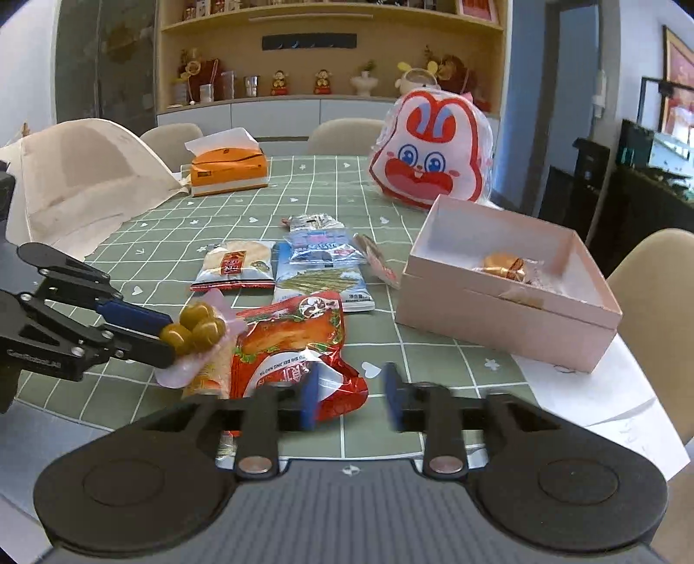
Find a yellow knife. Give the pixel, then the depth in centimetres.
I can't see the yellow knife here.
Give the pixel coordinates of a blue pack.
(323, 247)
Are the camera and the pink open box at (499, 313) separated by more than 40 centimetres? Reply YES or NO.
NO.
what depth is the rice cracker pack at (237, 265) at
32.0 centimetres.
How far does the camera sit from the orange tissue box?
56.0 centimetres.
